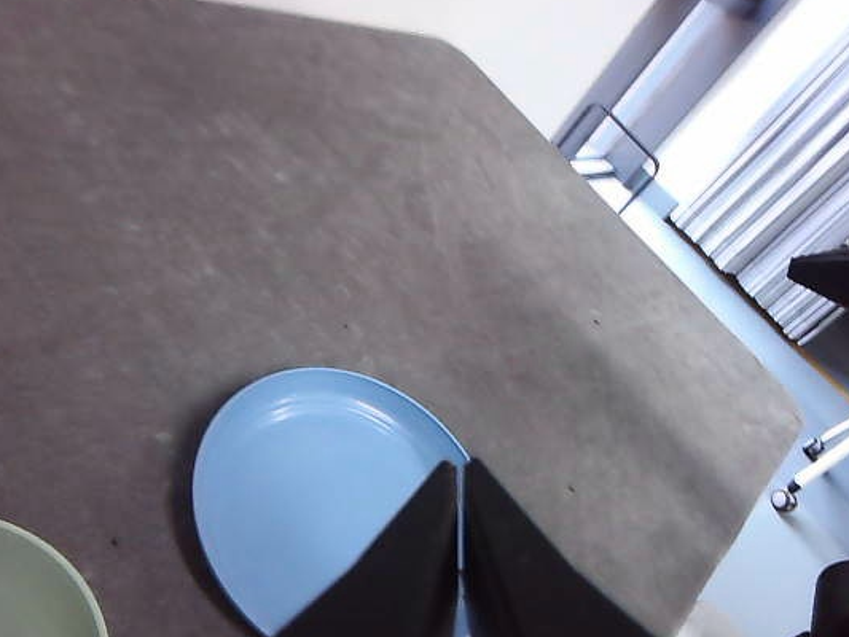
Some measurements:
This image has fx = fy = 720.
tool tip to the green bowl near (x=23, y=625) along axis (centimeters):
14.7
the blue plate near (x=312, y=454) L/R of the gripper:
left
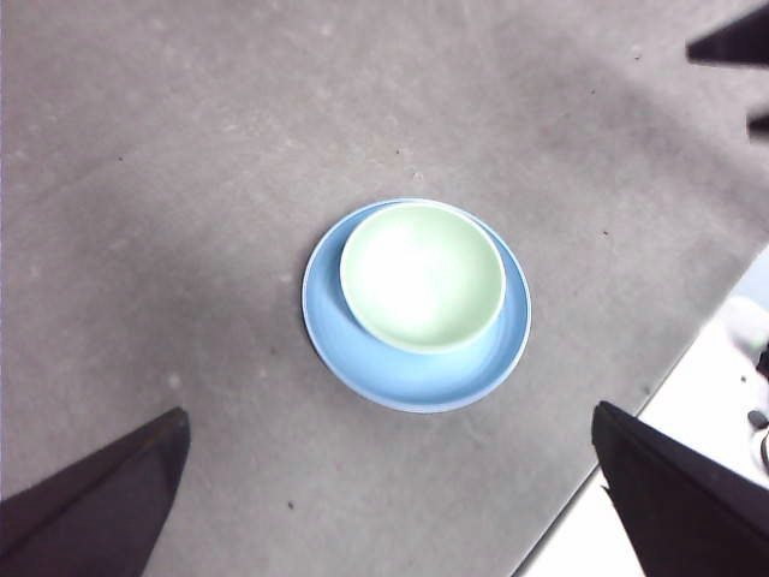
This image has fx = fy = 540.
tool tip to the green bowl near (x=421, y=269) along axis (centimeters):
37.0
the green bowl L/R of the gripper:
right
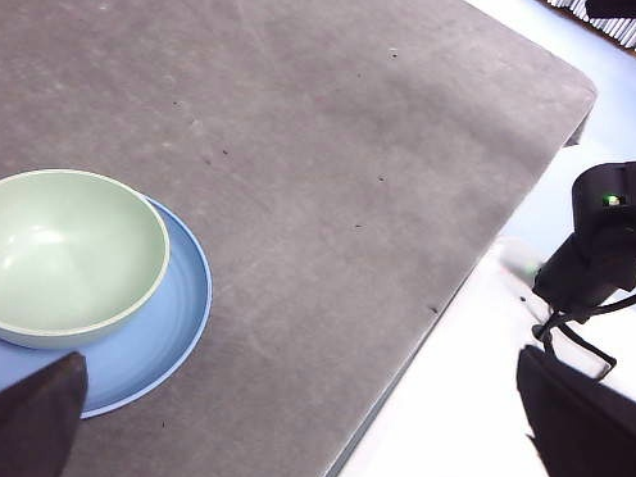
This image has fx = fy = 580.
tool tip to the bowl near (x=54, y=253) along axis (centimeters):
30.5
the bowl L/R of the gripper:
left
